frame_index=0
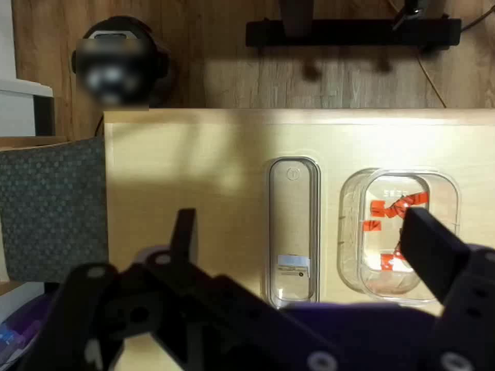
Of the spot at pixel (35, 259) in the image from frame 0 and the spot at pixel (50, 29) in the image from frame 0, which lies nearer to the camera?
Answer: spot at pixel (35, 259) in the image from frame 0
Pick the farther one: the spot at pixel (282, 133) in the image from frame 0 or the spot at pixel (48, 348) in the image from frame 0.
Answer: spot at pixel (282, 133) in the image from frame 0
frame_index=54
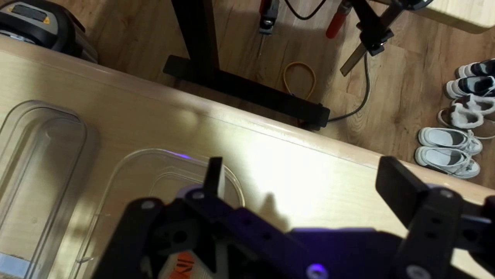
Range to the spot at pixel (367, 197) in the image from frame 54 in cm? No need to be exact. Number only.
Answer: 36
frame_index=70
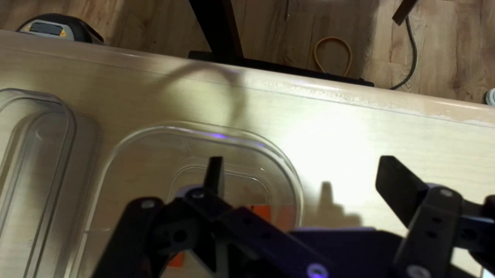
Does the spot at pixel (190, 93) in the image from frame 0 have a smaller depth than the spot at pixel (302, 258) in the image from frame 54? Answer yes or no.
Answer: No.
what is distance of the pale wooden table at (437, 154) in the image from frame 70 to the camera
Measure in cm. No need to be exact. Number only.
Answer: 25
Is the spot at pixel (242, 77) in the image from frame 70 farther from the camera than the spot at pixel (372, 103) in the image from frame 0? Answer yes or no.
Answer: No.
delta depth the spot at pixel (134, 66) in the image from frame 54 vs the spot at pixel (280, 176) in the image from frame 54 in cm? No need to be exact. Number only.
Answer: 80
